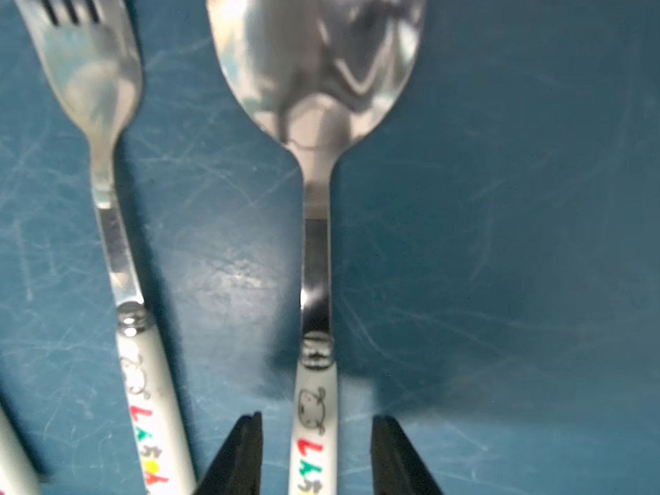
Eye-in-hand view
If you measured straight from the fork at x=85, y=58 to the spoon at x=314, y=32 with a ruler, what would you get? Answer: Measured point to point, the fork at x=85, y=58 and the spoon at x=314, y=32 are 5.0cm apart.
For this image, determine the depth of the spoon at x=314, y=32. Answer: The camera is separated from the spoon at x=314, y=32 by 6.6cm.
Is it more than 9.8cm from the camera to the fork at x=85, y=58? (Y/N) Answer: N.
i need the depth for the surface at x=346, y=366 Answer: From the viewpoint of this photo, the surface at x=346, y=366 is 9.9cm away.
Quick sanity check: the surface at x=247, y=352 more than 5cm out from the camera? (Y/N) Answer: Y.
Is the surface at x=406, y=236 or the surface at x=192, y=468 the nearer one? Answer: Looking at the surface at x=406, y=236 and the surface at x=192, y=468, the camera sits closer to the surface at x=406, y=236.
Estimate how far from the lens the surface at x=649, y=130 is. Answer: The estimated depth of the surface at x=649, y=130 from the camera is 7.0cm.
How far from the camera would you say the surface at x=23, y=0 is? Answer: The camera sees the surface at x=23, y=0 at a depth of 6.8cm.
